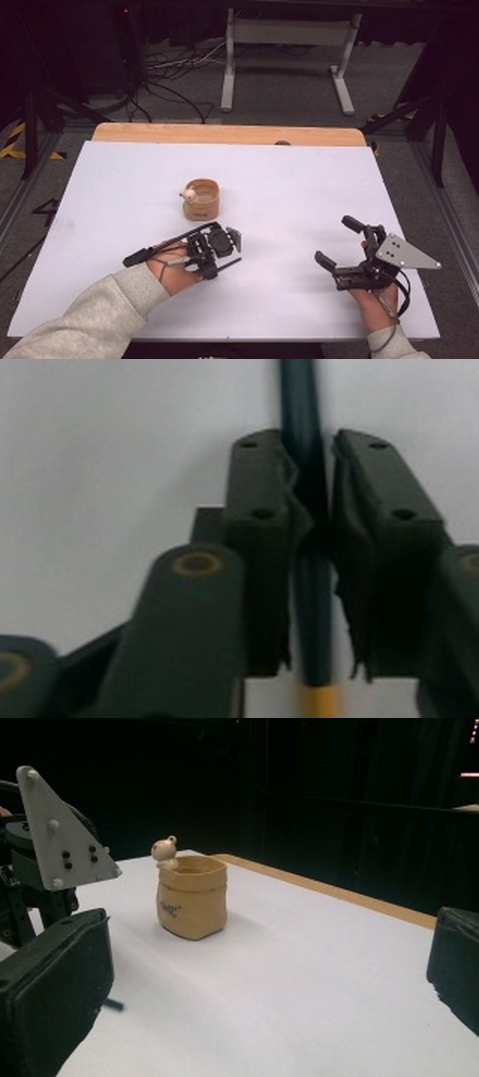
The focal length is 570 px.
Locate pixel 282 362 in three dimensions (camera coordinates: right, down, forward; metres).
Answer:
(0.008, -0.031, 0.099)

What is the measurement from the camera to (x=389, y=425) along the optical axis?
0.102 meters

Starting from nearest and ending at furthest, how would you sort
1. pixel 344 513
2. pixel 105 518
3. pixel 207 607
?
pixel 207 607, pixel 344 513, pixel 105 518

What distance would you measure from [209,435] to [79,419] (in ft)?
0.078

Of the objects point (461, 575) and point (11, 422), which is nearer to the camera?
point (461, 575)

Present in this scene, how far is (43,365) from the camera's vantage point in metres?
0.101

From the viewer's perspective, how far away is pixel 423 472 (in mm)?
104

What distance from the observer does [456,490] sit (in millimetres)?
105

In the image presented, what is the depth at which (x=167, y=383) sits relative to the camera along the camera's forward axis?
0.331 ft

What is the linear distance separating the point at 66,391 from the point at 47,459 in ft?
0.043

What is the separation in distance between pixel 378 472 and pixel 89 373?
0.054 meters

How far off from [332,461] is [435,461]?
2.2 cm

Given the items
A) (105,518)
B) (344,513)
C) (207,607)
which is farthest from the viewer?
(105,518)

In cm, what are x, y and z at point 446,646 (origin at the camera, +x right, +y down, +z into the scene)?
(2.6, 1.4, 7.1)

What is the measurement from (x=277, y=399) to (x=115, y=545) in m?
0.042

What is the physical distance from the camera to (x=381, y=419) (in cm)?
10.1

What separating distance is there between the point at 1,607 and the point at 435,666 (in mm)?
85

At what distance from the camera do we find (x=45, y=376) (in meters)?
0.101

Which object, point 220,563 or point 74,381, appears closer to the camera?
point 220,563

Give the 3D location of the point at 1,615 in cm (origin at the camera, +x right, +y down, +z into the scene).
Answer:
(-4.8, 1.5, 11.7)

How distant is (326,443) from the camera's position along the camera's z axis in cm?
9.6

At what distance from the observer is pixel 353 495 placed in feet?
0.287

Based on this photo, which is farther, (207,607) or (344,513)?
(344,513)
